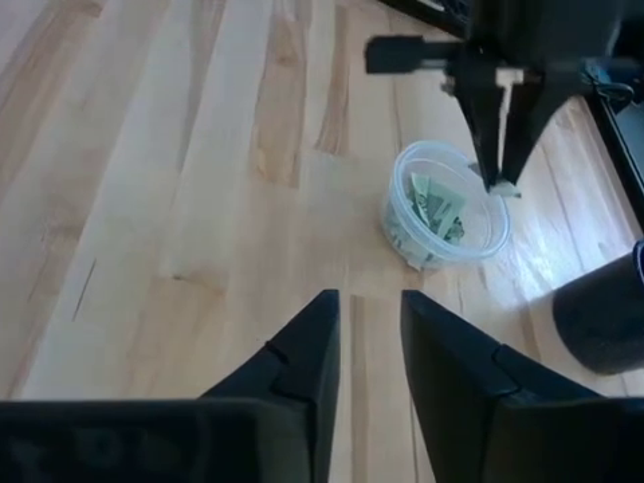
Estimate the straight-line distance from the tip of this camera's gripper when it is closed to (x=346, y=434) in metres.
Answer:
0.184

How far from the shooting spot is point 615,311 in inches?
13.07

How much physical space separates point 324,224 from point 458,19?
40.2cm

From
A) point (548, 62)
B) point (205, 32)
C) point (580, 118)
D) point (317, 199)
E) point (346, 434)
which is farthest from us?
point (580, 118)

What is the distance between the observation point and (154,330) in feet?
0.825

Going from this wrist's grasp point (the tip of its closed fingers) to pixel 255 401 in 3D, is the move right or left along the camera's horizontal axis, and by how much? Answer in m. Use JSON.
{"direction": "left", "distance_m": 0.020}

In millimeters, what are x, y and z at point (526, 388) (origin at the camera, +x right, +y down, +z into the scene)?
(28, 20, 59)

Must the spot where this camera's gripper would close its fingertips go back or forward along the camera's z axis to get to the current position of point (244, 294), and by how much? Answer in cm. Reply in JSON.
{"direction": "forward", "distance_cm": 17.4}

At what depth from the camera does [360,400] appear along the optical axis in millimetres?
278

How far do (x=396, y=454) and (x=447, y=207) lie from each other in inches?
7.16

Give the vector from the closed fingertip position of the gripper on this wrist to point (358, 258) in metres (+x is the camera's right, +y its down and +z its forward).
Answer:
(0.014, -0.005, 0.225)

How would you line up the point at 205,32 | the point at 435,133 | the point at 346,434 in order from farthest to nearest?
the point at 435,133, the point at 205,32, the point at 346,434

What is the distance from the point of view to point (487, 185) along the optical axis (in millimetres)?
288

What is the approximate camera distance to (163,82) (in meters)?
0.341

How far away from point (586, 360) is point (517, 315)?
0.071m

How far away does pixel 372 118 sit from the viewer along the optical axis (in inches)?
16.56

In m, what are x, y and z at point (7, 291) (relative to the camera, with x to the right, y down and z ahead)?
(-0.164, 0.026, 0.232)

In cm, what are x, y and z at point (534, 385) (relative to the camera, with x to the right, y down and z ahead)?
(3.0, 2.0, 6.0)

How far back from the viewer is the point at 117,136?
30.3 centimetres

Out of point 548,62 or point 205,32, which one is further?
point 205,32

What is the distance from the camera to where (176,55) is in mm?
361

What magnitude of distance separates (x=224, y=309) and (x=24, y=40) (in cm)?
23.8

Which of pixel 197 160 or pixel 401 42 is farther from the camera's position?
pixel 197 160

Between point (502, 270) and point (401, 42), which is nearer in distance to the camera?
point (401, 42)

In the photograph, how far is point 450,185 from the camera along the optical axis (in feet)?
1.222

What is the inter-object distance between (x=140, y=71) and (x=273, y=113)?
0.106m

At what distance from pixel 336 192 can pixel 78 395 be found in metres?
0.222
